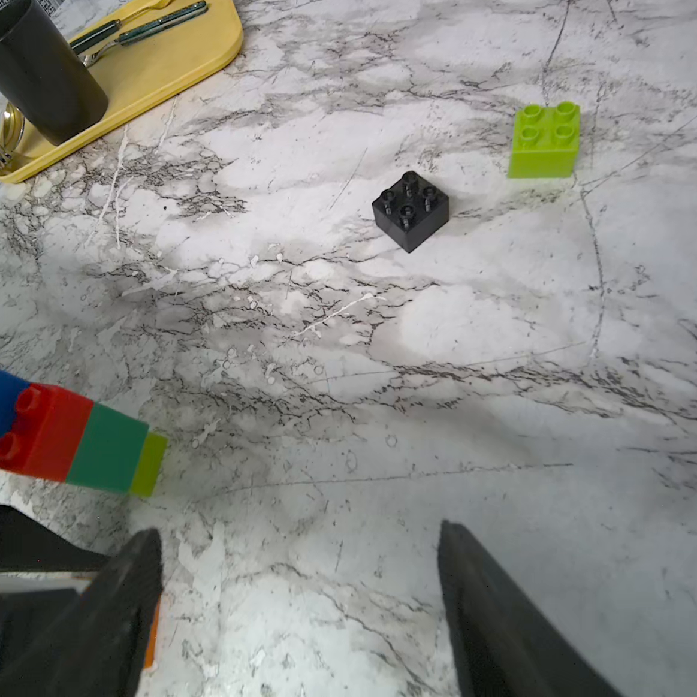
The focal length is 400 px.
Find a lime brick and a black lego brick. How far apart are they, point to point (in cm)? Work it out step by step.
Lime brick: at (544, 148), depth ≈ 22.1 cm
Black lego brick: at (412, 208), depth ≈ 22.9 cm
Gap in the image plane ≈ 7.6 cm
Depth gap = 22.9 - 22.1 = 0.8 cm
Straight-line distance = sqrt(gap in the image plane^2 + depth gap^2) = sqrt(7.6^2 + 0.8^2) = 7.6 cm
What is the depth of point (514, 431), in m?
0.18
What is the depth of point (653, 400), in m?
0.17
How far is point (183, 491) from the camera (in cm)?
22.6
